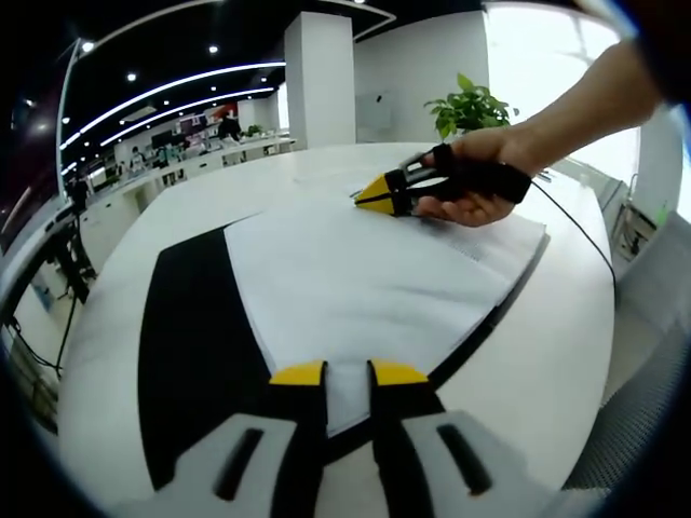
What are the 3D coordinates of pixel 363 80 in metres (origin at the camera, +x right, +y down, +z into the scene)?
(0.257, -2.925, 2.875)

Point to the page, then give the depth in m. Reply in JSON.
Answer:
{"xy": [356, 281], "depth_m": 0.182}

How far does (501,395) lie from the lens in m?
0.093

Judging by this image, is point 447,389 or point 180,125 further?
point 180,125

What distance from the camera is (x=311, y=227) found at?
10.56 inches

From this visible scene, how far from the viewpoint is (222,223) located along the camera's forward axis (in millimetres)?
309

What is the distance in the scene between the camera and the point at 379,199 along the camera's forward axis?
0.266 m

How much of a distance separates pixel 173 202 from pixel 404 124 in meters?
3.067

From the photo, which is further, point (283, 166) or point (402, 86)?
point (402, 86)

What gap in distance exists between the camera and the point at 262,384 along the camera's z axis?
11.2cm

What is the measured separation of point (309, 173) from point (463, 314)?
19.88 inches

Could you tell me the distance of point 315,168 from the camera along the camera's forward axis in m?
0.572

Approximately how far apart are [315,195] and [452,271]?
0.252 metres

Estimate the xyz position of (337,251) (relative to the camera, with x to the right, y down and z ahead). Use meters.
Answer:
(-0.010, -0.007, 0.220)

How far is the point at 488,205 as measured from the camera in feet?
0.628

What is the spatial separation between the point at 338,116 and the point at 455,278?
119.68 inches

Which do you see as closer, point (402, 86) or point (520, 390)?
point (520, 390)

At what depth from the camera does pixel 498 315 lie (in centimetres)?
14.5
